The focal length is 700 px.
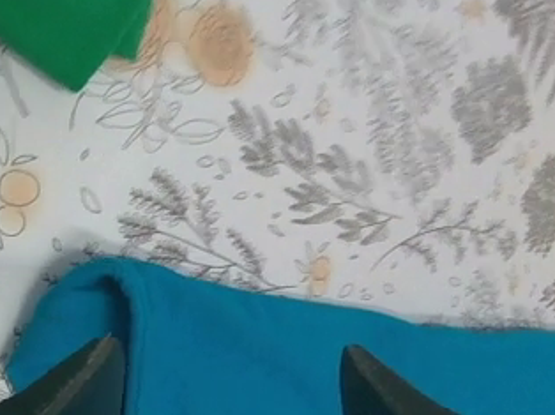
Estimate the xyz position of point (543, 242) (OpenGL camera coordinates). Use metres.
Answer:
(0.162, -0.022, -0.432)

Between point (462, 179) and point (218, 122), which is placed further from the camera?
point (462, 179)

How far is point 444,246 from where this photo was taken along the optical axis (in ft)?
1.180

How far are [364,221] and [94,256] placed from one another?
134 mm

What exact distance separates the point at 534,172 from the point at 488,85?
7.4 cm

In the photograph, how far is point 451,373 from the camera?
36.8 centimetres

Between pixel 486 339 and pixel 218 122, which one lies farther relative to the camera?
pixel 486 339

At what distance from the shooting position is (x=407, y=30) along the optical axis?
0.316 metres

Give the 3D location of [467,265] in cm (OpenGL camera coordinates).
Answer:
(10.1, -3.2, -37.7)

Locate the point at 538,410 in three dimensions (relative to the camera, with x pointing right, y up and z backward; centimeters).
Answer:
(17.0, -13.3, -45.2)

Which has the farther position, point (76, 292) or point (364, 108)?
point (364, 108)

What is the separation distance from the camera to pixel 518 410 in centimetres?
43.1

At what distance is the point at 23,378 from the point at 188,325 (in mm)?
59

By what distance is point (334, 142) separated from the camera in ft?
0.963

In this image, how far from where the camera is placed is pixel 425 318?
1.173 ft

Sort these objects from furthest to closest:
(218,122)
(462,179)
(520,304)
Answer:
(520,304) > (462,179) > (218,122)

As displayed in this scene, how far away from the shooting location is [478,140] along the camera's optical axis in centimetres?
36.6

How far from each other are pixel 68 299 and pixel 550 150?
31.5cm

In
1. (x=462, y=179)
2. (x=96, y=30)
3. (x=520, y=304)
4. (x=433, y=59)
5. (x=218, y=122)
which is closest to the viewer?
(x=96, y=30)

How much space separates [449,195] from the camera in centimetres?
35.6

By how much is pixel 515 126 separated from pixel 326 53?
0.500ft

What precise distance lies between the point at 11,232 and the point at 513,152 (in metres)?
0.284

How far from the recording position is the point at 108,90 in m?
0.219
